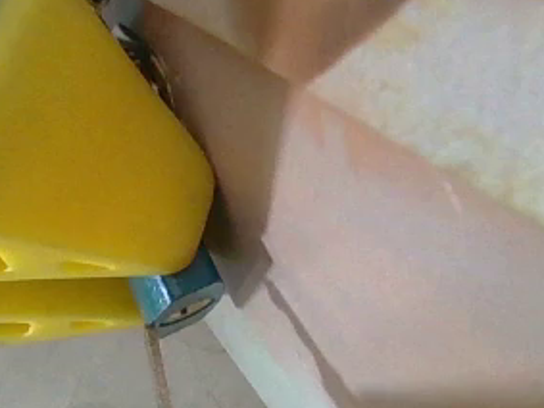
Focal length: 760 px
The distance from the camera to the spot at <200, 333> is 24 cm.
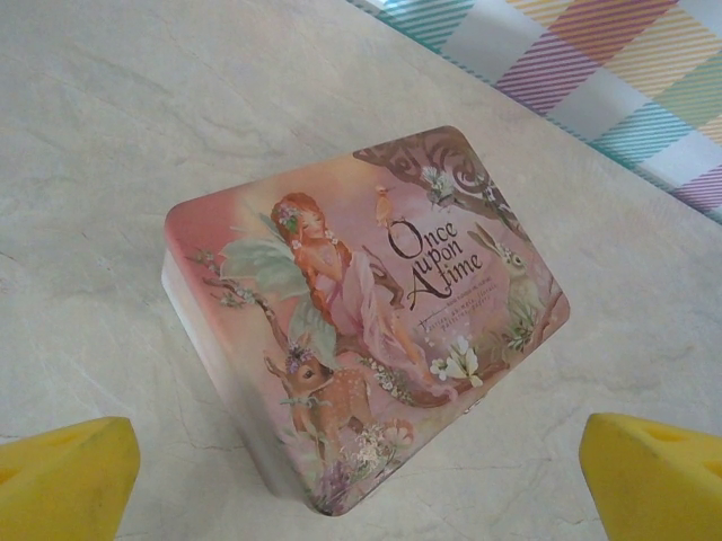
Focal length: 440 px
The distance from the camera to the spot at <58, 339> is 26 cm.
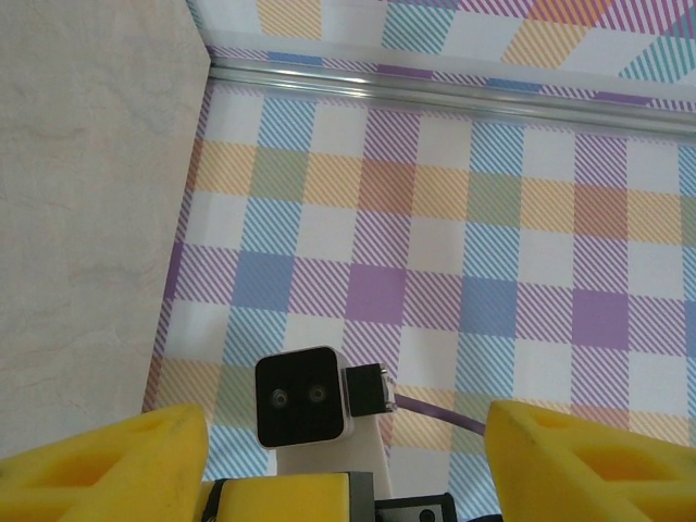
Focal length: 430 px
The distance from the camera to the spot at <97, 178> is 39 cm.
